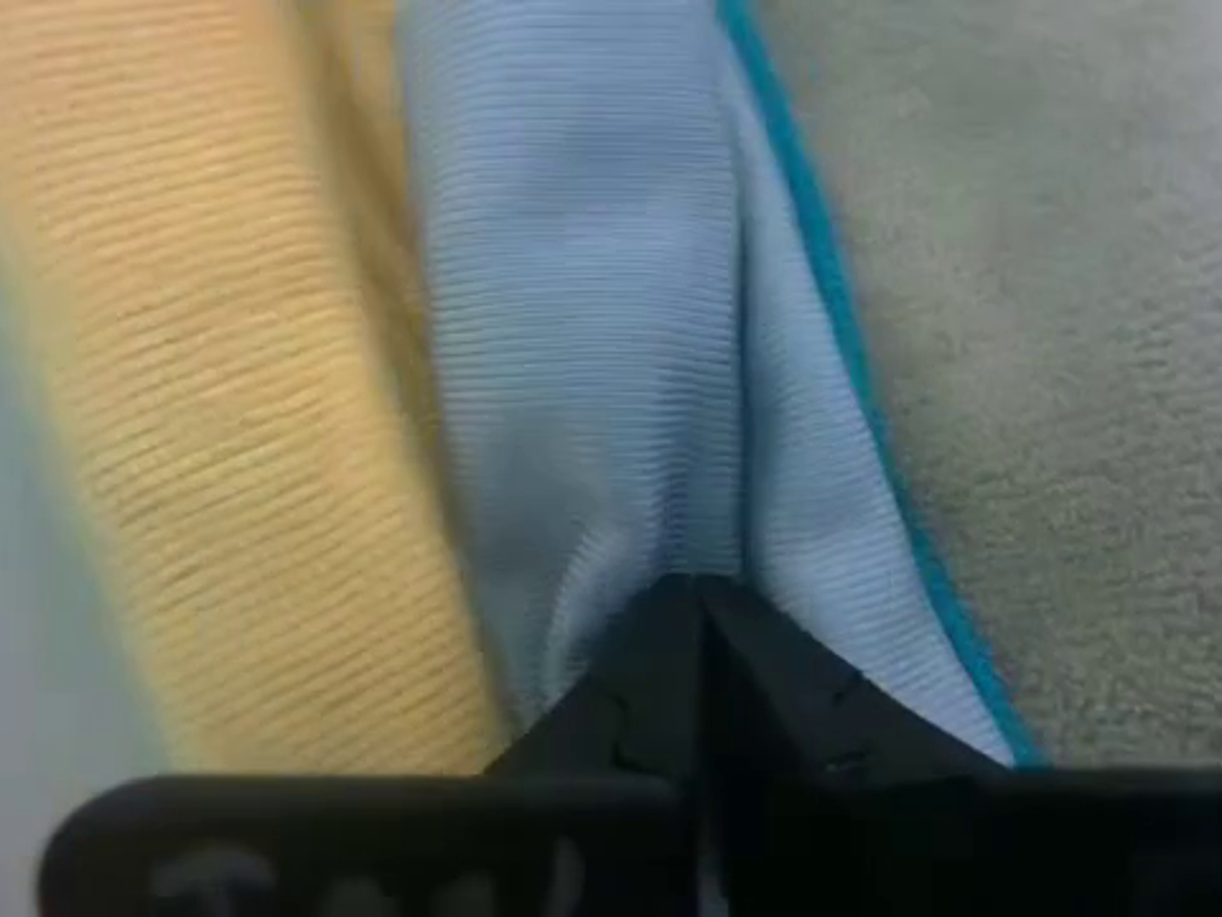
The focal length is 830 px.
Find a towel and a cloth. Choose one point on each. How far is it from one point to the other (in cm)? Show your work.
Towel: at (123, 110), depth: about 10.0 cm
Cloth: at (1146, 406), depth: about 9.7 cm
Difference in the image plane: about 12.8 cm
Depth difference = 10.0 - 9.7 = 0.3 cm
Total distance = sqrt(difference in the image plane^2 + depth difference^2) = sqrt(12.8^2 + 0.3^2) = 12.8 cm
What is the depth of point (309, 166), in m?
0.10
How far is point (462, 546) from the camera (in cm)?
10.0
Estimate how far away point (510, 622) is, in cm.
9.8
